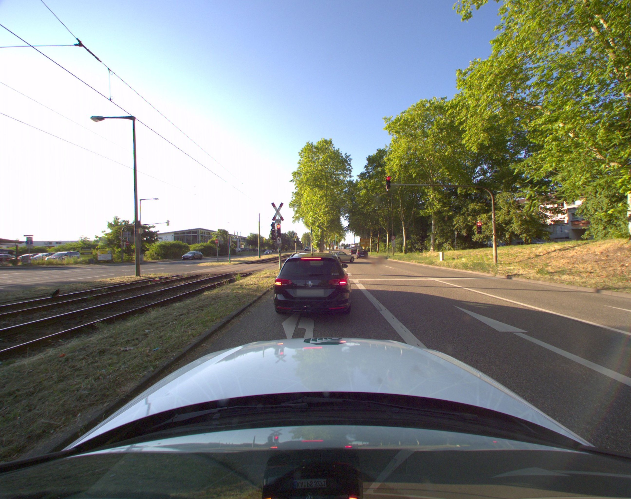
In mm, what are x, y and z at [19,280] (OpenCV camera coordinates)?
(-19843, 2134, 15591)

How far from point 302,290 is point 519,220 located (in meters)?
27.4

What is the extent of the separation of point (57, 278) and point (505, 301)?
83.3 ft

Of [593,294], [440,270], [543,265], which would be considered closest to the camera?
[593,294]

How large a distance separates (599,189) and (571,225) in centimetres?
3849

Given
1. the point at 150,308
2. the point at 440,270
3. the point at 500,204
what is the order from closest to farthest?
the point at 150,308 < the point at 440,270 < the point at 500,204

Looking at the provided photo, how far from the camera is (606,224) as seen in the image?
649 inches

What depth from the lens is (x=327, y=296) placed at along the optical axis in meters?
4.86

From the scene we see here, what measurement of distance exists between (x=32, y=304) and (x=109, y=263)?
1272 inches

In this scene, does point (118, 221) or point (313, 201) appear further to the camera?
point (118, 221)

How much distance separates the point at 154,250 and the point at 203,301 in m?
49.7

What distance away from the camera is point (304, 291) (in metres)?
4.85

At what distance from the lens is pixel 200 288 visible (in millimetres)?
10607

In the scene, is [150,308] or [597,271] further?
[597,271]

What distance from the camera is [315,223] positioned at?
41.5 meters

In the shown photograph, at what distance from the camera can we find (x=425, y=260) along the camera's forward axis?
23.5 m

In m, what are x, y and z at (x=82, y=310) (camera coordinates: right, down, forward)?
(-6.31, 1.62, 6.26)

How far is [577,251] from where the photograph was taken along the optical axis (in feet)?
42.2

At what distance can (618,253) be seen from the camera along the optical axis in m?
10.7

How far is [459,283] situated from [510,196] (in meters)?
22.7

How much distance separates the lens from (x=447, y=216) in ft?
119

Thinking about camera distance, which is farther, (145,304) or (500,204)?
(500,204)

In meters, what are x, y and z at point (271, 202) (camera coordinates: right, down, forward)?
(-3.19, -2.95, 15.37)
